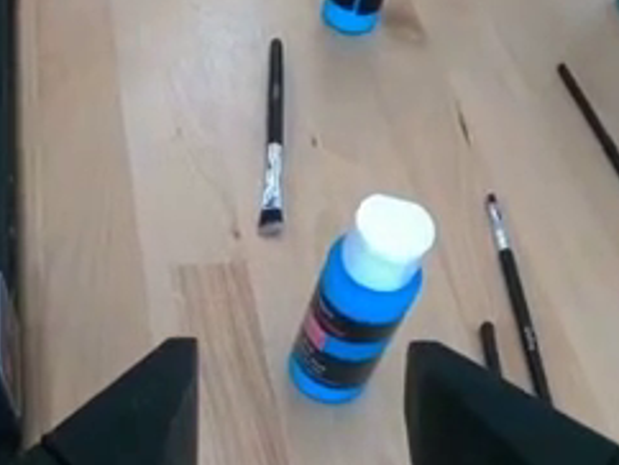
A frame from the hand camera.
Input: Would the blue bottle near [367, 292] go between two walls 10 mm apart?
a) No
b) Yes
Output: a)
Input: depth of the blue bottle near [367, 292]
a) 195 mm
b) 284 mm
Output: b)
